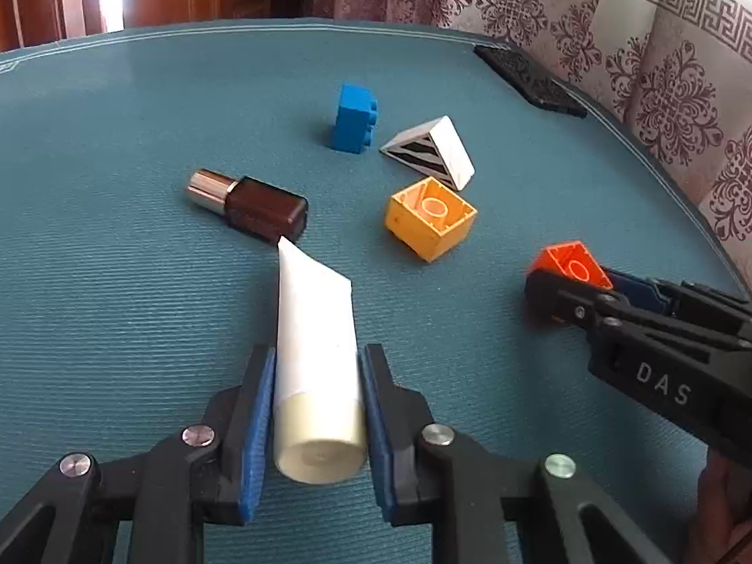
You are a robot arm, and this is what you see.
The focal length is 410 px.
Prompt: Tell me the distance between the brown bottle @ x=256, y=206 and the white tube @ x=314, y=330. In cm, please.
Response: 8.5

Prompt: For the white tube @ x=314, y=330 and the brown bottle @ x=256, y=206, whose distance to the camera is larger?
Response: brown bottle

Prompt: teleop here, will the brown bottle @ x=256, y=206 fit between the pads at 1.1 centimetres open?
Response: no

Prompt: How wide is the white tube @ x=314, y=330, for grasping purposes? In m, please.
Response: 0.023

